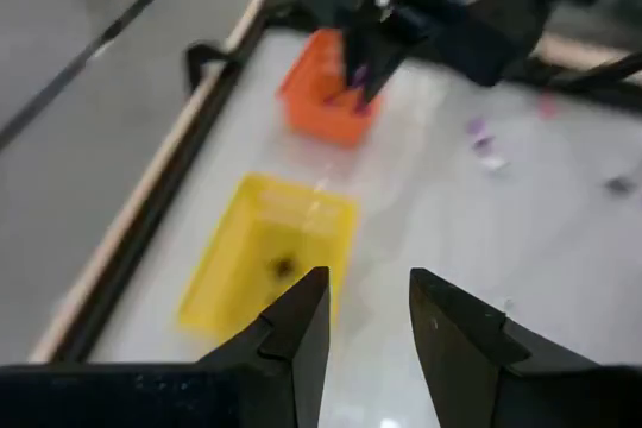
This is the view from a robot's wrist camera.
- Left or right of the gripper: the yellow basket at (283, 233)? Answer in a sentence.
- The side of the gripper that the yellow basket at (283, 233) is on is the left.
- Estimate the camera's range to the yellow basket at (283, 233). Answer in a sentence.
- The yellow basket at (283, 233) sits 38.9 cm from the camera.
